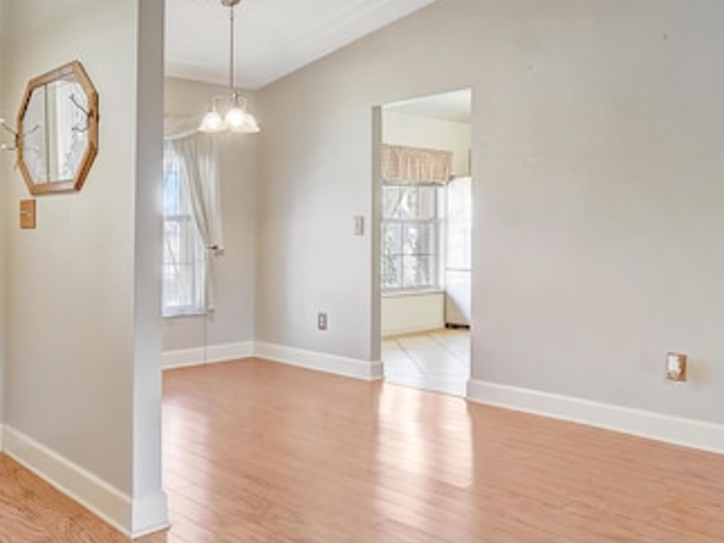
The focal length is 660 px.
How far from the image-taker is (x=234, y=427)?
13.6 ft

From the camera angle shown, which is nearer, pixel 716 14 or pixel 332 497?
pixel 332 497

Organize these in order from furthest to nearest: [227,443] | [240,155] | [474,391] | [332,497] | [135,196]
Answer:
[240,155] > [474,391] > [227,443] > [332,497] > [135,196]

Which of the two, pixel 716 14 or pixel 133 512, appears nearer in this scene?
pixel 133 512

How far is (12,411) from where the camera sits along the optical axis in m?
3.39

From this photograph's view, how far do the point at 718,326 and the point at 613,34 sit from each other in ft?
5.94

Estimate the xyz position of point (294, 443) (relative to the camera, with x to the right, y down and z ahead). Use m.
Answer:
(-0.41, 0.98, 3.90)

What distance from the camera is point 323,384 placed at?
5.42 meters

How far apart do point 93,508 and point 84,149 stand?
157 cm

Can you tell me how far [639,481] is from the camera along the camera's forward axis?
3.60 m

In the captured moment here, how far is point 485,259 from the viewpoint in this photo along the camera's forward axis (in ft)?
16.2

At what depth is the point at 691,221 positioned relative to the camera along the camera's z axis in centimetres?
411

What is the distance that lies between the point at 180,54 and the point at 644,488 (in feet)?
14.3

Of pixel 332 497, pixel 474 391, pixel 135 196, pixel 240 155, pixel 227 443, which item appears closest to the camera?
pixel 135 196

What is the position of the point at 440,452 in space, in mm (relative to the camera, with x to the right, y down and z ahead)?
(398, 984, 3880)

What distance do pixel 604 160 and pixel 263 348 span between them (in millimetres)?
3513

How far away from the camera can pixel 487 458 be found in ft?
12.5

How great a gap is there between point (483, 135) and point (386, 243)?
3.22m

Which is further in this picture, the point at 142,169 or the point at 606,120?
the point at 606,120

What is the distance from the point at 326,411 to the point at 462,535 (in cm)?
190

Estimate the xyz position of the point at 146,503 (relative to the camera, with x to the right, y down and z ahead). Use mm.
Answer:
(-875, 929, 2631)

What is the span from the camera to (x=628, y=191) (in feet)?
14.1

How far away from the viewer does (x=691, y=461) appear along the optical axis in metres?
3.94
